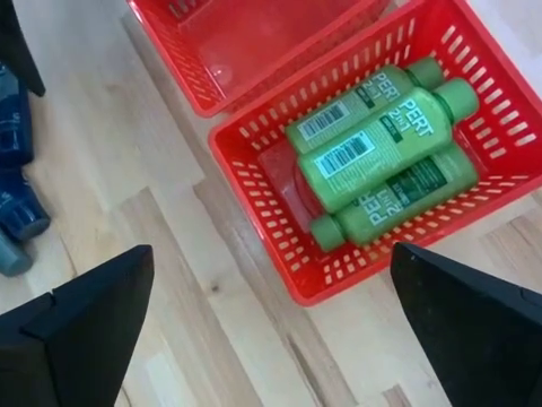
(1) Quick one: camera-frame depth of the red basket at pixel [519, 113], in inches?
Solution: 7.6 in
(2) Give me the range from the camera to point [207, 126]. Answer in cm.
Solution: 27.1 cm
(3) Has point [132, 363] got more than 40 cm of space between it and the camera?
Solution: no
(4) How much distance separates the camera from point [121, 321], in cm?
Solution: 8.2 cm
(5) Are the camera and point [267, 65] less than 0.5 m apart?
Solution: yes
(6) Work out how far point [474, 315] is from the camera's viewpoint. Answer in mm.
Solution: 77 mm
